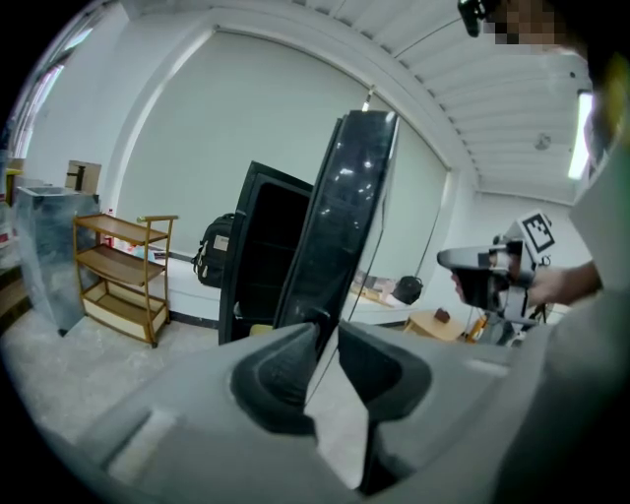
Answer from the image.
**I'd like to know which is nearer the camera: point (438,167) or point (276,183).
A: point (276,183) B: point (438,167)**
A

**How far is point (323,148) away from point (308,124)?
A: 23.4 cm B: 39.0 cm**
A

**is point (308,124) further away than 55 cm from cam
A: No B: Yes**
B

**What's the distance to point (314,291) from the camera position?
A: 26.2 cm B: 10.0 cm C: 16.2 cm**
B

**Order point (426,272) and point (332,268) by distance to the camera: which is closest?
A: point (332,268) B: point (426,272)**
A

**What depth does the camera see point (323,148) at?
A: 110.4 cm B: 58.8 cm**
A

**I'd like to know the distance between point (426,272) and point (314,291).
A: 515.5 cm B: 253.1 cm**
B

